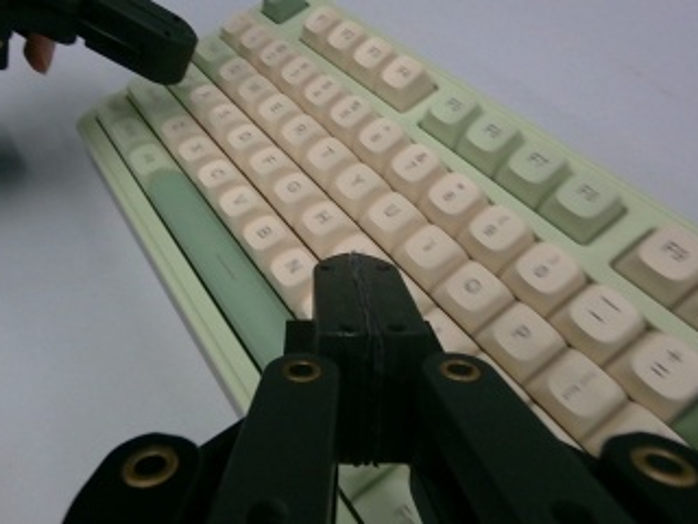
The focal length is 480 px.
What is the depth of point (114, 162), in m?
0.21
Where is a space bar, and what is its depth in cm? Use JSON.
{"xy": [256, 313], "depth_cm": 15.4}
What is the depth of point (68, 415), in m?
0.17
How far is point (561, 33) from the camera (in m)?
0.24
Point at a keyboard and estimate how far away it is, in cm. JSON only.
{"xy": [317, 151], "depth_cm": 18.4}
